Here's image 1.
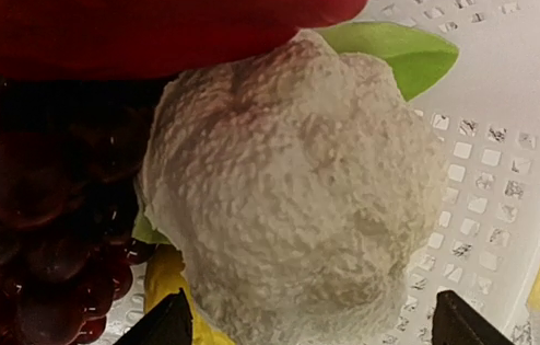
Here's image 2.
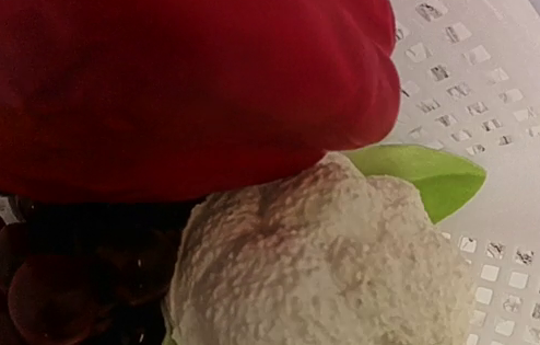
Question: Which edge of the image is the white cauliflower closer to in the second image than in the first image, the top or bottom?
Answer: Bottom

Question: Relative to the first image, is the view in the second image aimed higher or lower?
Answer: Higher

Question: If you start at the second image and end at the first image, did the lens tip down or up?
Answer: Down

